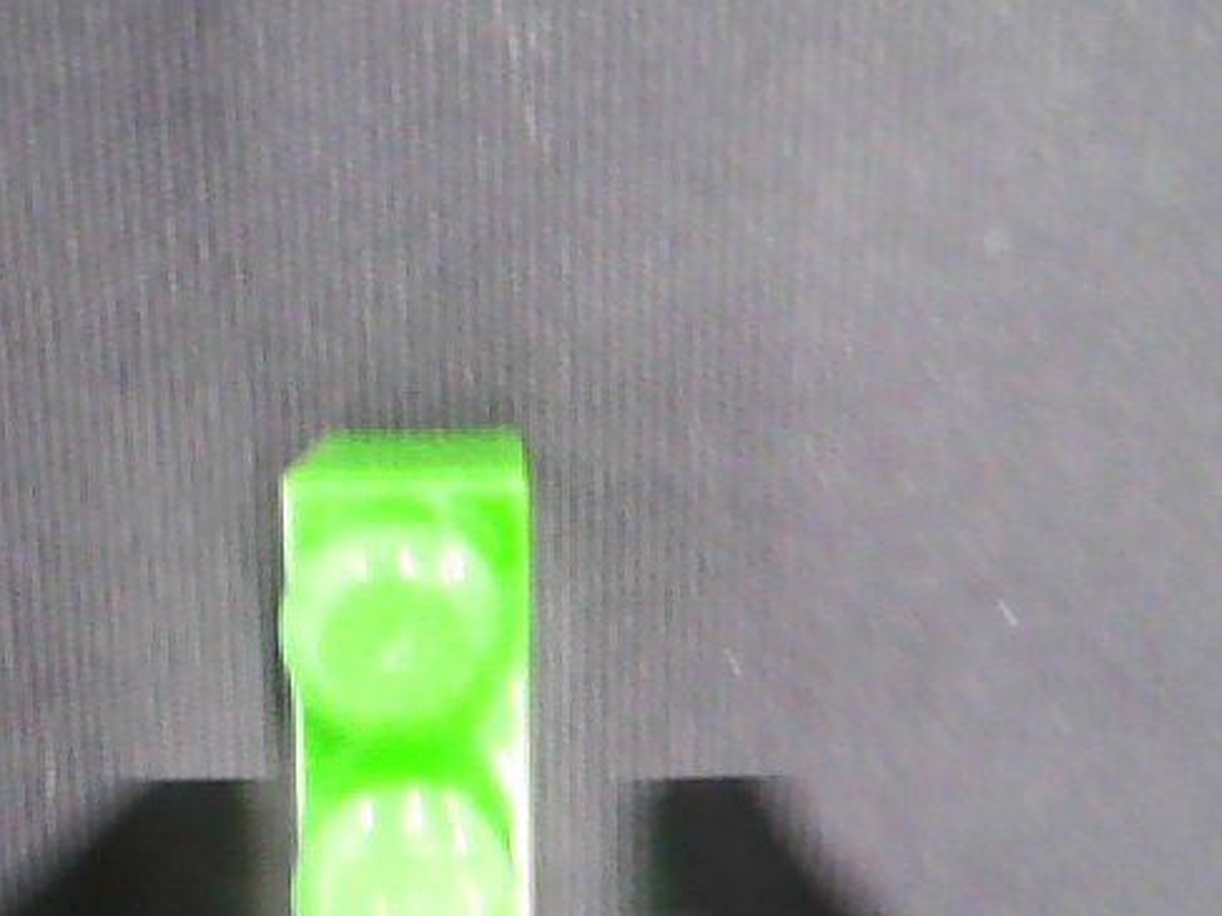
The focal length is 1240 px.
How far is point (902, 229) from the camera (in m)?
0.173
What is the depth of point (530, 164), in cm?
17.6
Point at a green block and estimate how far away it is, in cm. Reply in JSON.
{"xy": [402, 623], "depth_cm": 14.2}
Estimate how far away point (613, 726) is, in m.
0.191
